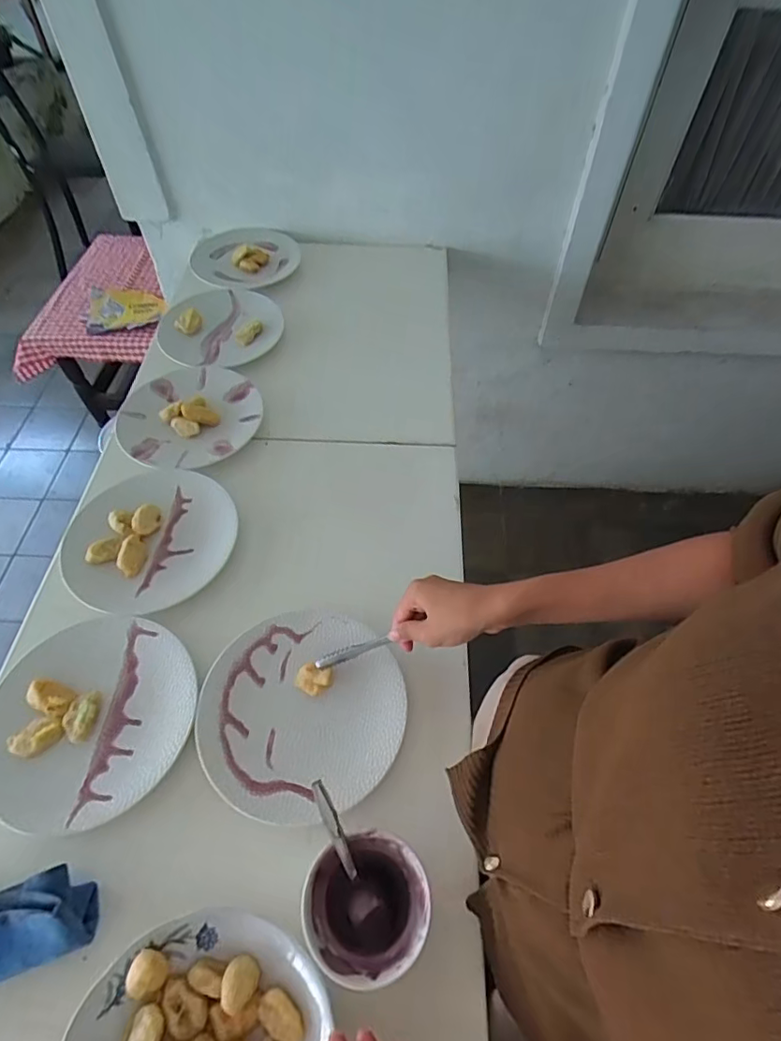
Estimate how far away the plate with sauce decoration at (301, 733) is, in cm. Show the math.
Edge pixels: (297, 612), (297, 828)
Actual span ≈ 21.9 cm
Span in the image = 828 − 612 = 216 px
Focal length ≈ 520 px
Depth = focal length × actual span / span in the image = 520 × 21.9 / 216 = 52.7 cm
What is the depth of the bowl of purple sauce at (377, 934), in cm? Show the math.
Edge pixels: (366, 831), (366, 992)
Actual span ≈ 13.1 cm
Span in the image = 992 − 831 = 161 px
Depth = focal length × actual span / span in the image = 520 × 13.1 / 161 = 42.3 cm
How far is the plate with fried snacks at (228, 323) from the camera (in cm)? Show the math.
Edge pixels: (157, 326), (283, 330)
Actual span ≈ 22.4 cm
Span in the image = √((283 − 157)² + (330 − 326)²) = 126 px
Depth = focal length × actual span / span in the image = 520 × 22.4 / 126 = 92.4 cm
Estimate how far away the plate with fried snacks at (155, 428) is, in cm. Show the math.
Edge pixels: (116, 418), (263, 418)
Actual span ≈ 22.1 cm
Span in the image = 263 − 116 = 147 px
Depth = focal length × actual span / span in the image = 520 × 22.1 / 147 = 78.2 cm
